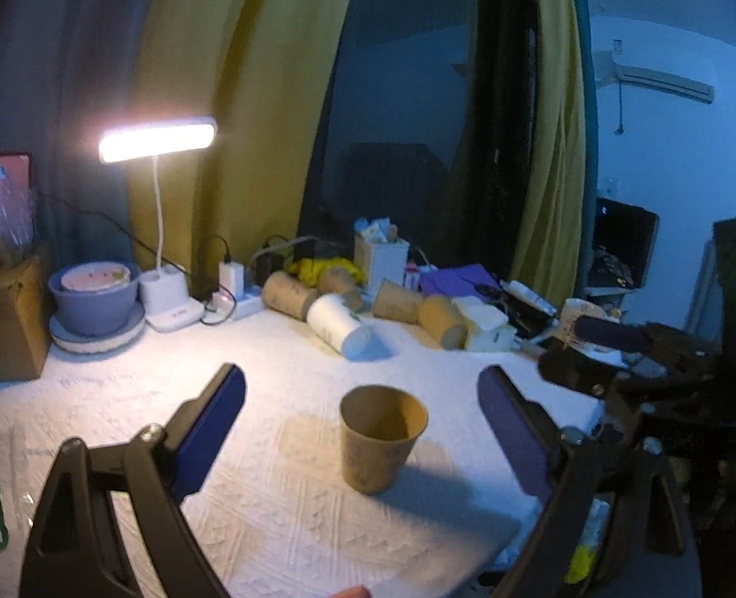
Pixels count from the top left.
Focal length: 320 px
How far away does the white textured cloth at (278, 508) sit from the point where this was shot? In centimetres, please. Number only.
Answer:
21.6
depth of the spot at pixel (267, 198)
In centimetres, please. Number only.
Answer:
55.6
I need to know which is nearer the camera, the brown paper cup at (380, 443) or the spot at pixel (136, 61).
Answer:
brown paper cup at (380, 443)
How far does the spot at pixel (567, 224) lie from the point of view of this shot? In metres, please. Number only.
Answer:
1.063
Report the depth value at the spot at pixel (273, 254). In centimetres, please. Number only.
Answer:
57.4
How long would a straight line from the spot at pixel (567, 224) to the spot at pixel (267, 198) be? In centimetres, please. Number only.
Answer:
110.9
